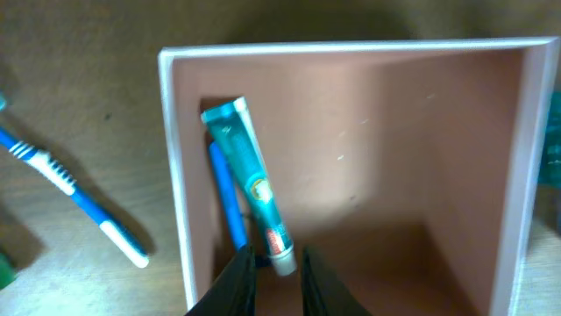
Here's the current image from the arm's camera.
the camera and pixel <493, 303> more than 9 cm apart? (Y/N) Answer: Y
the camera and pixel <85, 147> more than 30 cm apart? (Y/N) Answer: N
the camera and pixel <475, 146> more than 10 cm apart? (Y/N) Answer: Y
the camera and pixel <256, 47> more than 6 cm apart? (Y/N) Answer: Y
the camera and pixel <285, 187> more than 44 cm apart? (Y/N) Answer: N
the camera and pixel <203, 83> more than 31 cm apart? (Y/N) Answer: N
